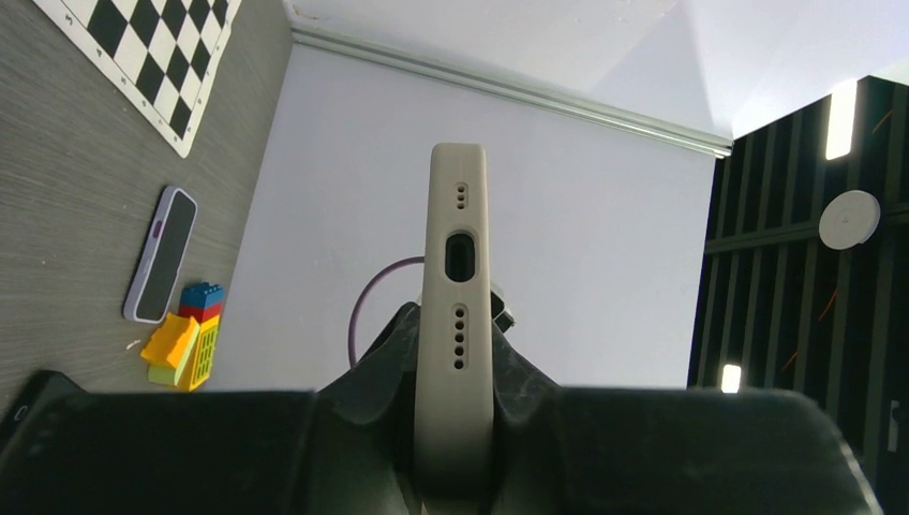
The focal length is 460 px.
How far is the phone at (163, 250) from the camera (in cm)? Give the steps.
Real size: about 15.2 cm
Endpoints: (140, 321), (184, 190)
Size in pixels = sqrt((184 - 140)^2 + (321 - 190)^2) = 138 px
Depth = focal length * real size / size in pixels = 460 * 15.2 / 138 = 50.7 cm
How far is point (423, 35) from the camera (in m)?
0.84
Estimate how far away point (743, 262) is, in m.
2.47
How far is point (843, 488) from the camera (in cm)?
3.0
